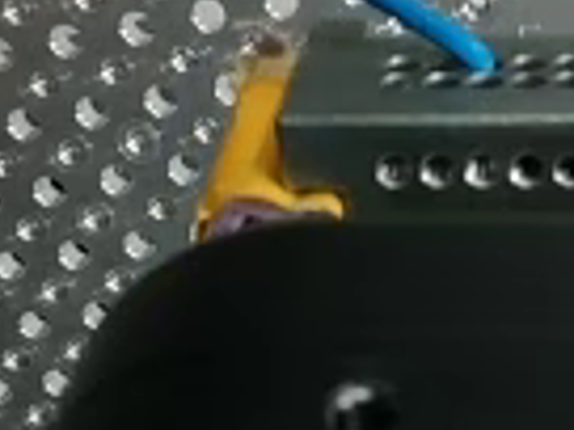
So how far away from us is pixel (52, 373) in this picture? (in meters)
0.409 metres
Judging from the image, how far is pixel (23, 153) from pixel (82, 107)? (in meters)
0.023 metres
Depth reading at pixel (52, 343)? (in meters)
0.403 metres
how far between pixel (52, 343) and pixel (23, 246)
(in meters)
0.033 metres
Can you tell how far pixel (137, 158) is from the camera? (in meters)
0.373 metres
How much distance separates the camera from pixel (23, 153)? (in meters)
0.378 metres
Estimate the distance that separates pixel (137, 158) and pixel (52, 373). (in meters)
0.081 metres
